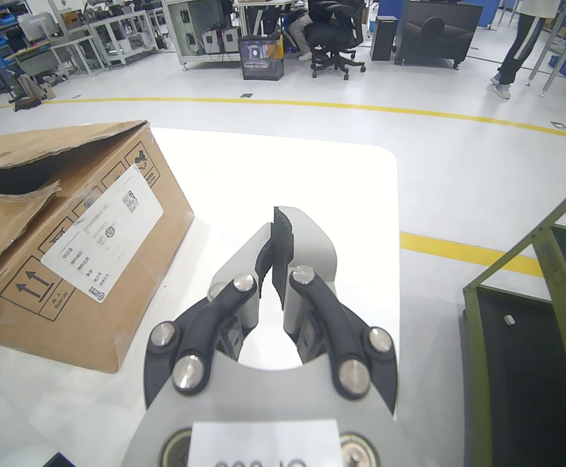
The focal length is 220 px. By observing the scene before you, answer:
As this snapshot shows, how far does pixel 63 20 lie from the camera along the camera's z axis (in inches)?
127.69

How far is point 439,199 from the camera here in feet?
3.875

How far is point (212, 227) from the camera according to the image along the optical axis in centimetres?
35.4

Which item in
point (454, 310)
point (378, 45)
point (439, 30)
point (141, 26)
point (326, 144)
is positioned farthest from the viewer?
point (141, 26)

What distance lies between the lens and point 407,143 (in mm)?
1533

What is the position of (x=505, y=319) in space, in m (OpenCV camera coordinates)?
(0.714, 0.278, 0.674)

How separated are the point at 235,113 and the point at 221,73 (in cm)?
130.3

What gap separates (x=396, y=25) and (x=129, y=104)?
3.384 m

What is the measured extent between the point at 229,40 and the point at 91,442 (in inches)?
144.47

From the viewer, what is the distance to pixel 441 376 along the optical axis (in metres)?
0.700

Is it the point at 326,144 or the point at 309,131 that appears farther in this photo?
the point at 309,131

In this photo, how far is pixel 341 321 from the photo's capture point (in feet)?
0.247

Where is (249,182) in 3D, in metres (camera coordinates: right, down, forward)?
(-0.067, -0.098, 0.416)

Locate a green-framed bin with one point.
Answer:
[508, 265]

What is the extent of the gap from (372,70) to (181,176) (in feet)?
10.025

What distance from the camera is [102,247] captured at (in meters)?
0.205

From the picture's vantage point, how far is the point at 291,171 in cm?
42.6

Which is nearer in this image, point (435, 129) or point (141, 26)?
point (435, 129)
